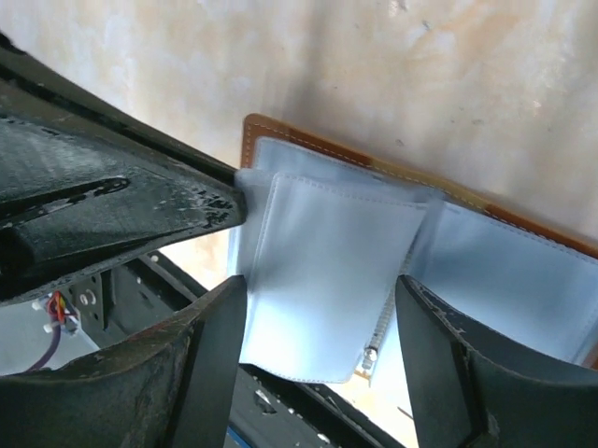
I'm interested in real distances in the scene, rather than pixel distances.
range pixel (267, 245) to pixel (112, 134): 6.0 centimetres
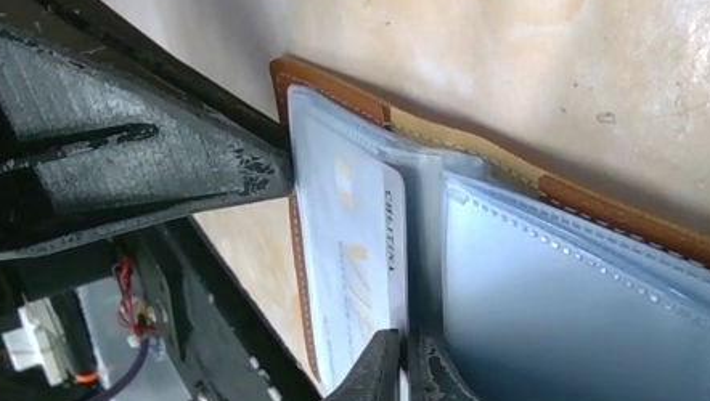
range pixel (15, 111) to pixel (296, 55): 7.0 centimetres
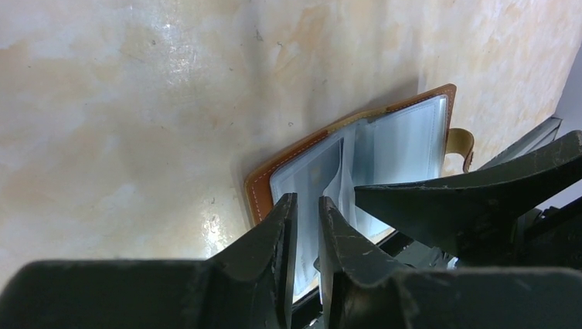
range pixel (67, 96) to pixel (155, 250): 7.1 centimetres
